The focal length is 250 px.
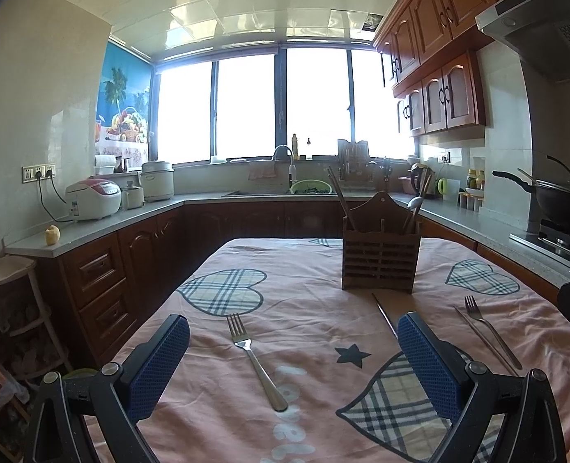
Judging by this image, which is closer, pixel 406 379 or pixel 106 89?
pixel 406 379

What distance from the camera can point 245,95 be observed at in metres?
2.169

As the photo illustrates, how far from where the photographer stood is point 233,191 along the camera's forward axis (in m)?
2.094

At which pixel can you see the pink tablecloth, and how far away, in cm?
[311, 322], 38.1 cm

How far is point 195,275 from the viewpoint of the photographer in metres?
0.567

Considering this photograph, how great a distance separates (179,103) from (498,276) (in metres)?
2.699

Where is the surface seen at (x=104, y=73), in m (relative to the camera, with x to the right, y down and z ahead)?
(-1.361, -1.211, 1.283)

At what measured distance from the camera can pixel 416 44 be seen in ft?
3.911

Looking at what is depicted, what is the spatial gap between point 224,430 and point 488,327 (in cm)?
41.0

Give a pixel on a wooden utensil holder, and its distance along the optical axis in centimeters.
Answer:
(379, 259), 46.7 centimeters

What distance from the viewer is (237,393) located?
0.239 m

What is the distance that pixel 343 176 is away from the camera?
204.9 cm

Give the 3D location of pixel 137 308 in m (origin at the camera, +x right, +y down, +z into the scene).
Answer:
(-0.755, 0.386, 1.108)

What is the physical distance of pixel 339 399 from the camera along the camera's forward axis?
0.227 metres

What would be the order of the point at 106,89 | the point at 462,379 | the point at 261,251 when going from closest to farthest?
the point at 462,379 < the point at 261,251 < the point at 106,89

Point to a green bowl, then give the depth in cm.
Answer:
(311,186), 199.8 cm

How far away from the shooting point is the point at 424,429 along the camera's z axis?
0.537ft

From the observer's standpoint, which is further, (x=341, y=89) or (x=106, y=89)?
(x=341, y=89)

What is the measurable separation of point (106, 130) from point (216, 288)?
178.4 cm

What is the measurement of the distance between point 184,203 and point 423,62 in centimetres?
184.8

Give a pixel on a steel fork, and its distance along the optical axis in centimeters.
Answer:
[256, 361], 29.4 centimeters
